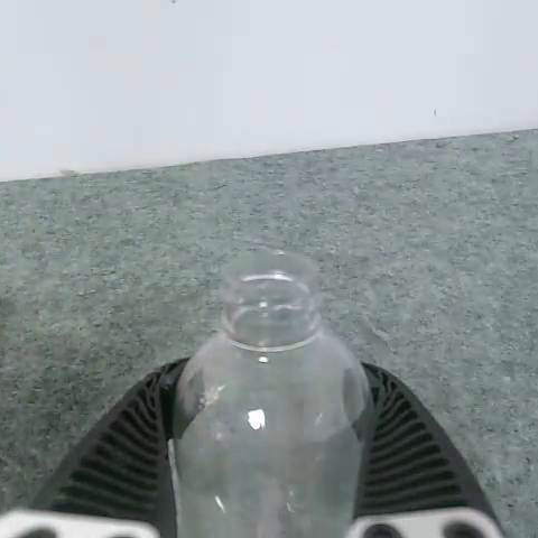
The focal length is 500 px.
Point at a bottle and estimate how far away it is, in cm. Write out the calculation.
Pixel: (271, 414)
Endpoints: (176, 394), (369, 394)
Size in pixels = 369 - 176 = 193 px
Real size ~ 4.3 cm
Distance from the camera = focal length * real size / size in pixels = 500 * 4.3 / 193 = 11.1 cm
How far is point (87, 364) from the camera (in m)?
0.284
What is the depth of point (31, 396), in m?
0.270
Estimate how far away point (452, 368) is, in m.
0.292
